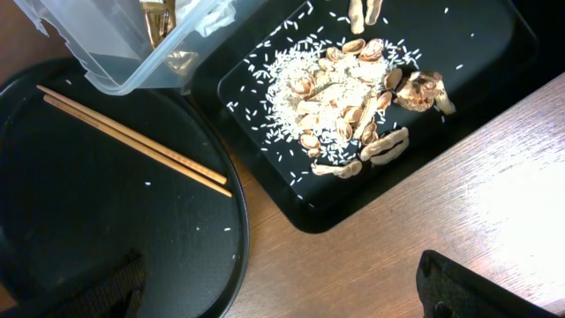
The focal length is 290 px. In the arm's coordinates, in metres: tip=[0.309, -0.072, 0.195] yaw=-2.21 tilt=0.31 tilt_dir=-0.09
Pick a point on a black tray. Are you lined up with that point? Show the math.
Black tray: at (495, 53)
Going straight down, the gripper lands at: (313, 161)
Gap right in the image ~ 0.155 m
Gap up in the image ~ 0.100 m
Image right, in the arm's axes = (cos(yaw), sin(yaw)) = (cos(-2.21), sin(-2.21)) = (-0.597, -0.803)
Image up, in the arm's axes = (-sin(yaw), cos(yaw)) = (0.803, -0.597)
Move = gap right * image right + gap up * image up = 0.155 * (-0.597, -0.803) + 0.100 * (0.803, -0.597) = (-0.012, -0.184) m
New position = tip + move = (0.309, -0.072) + (-0.012, -0.184) = (0.297, -0.256) m
Distance to move = sqrt((-0.012)**2 + (-0.184)**2) = 0.184 m
Lined up (within 0.02 m)? 0.184 >= 0.02, so no
